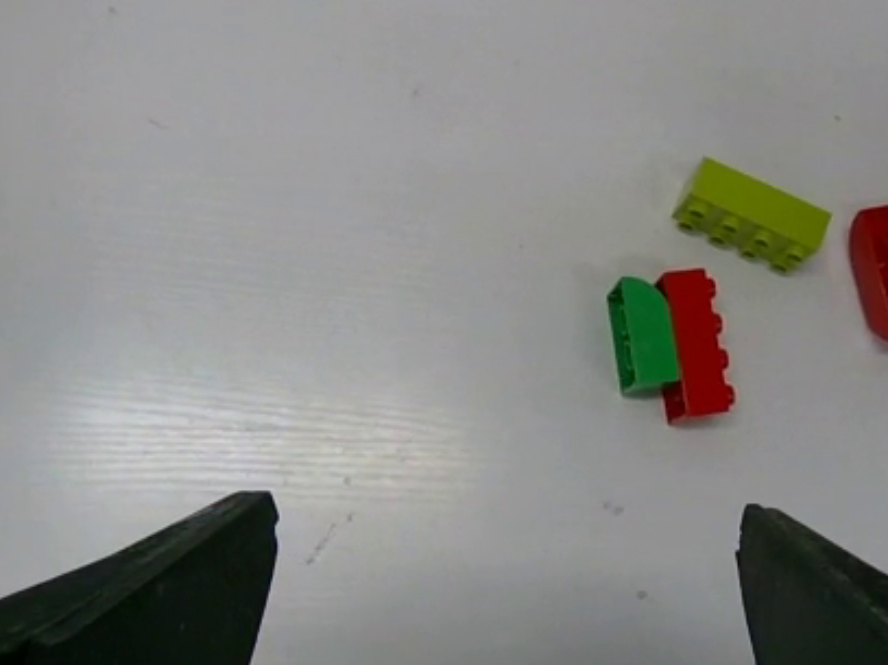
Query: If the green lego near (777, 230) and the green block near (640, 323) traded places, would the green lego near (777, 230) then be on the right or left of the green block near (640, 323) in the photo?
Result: Left
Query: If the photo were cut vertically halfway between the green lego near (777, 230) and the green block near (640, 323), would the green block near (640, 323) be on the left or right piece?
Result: Left
